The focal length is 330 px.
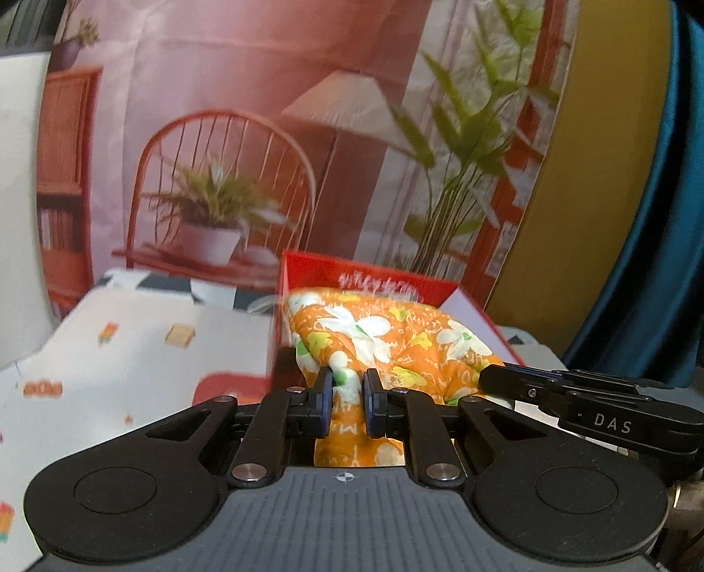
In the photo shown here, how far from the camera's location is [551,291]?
736mm

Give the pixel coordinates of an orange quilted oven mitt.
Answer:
(396, 343)

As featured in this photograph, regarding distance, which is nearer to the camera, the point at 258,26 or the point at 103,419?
the point at 103,419

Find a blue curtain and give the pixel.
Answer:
[660, 219]

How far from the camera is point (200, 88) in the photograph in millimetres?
497

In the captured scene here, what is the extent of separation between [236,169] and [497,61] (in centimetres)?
61.1

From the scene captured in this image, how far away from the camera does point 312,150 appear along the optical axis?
600mm

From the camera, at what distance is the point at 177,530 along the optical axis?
0.038 m

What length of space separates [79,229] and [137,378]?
0.521m

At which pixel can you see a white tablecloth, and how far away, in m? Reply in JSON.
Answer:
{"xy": [131, 352], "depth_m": 0.366}

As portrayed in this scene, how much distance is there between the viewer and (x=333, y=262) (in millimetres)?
486

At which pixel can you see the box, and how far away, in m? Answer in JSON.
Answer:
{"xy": [374, 276], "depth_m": 0.506}

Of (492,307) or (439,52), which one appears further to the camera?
(492,307)

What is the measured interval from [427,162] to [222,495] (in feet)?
2.274

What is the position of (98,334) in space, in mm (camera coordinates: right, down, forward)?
(-355, 59, 366)

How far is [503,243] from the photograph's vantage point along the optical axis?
74.6 centimetres

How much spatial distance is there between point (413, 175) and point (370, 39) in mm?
305

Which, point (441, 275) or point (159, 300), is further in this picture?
point (441, 275)

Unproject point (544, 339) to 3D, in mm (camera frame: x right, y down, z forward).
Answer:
(541, 127, 776)

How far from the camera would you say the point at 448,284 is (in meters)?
0.532

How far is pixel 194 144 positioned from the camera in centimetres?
55.4
